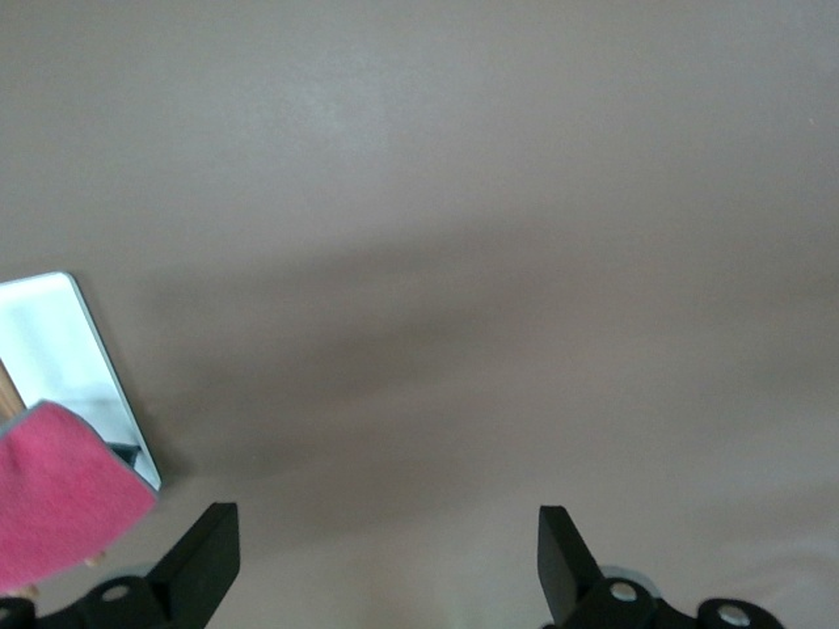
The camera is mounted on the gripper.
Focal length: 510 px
With respect to the gripper tips, the lateral displacement of the towel at (59, 492) is 10.8 in left.
The remaining forward travel before the fingers are even with the towel at (59, 492) is 8.7 in.
